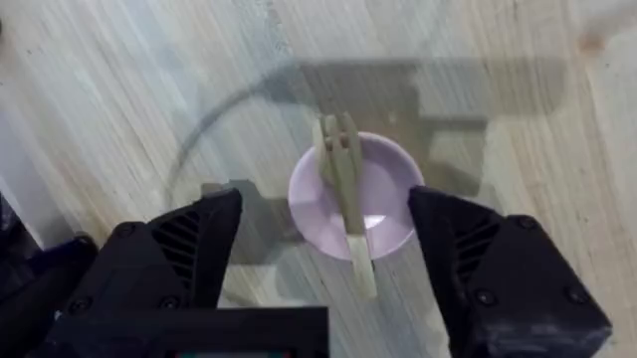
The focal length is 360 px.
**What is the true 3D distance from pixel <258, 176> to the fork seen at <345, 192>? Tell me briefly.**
About 0.057 m, straight-line.

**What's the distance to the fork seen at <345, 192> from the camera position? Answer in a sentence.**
The depth is 0.203 m.

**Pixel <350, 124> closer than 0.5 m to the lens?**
Yes

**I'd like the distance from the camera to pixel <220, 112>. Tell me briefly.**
0.216 m, roughly.

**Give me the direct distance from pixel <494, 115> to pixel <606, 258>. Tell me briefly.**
Straight line: 0.112 m.

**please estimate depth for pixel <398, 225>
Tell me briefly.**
About 0.216 m from the camera.

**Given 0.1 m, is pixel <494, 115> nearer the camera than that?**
No

